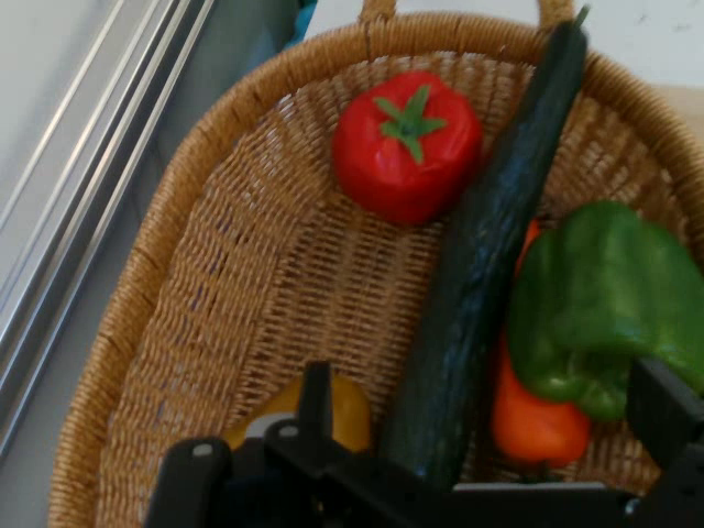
pixel <439, 151> depth:
324 mm
viewer distance to pixel <85, 392>:
286 mm
pixel <518, 419> observed depth:
284 mm
pixel <45, 314> depth from viewpoint:
455 mm
farther from camera (pixel <574, 292> vs pixel <627, 156>):
pixel <627, 156>
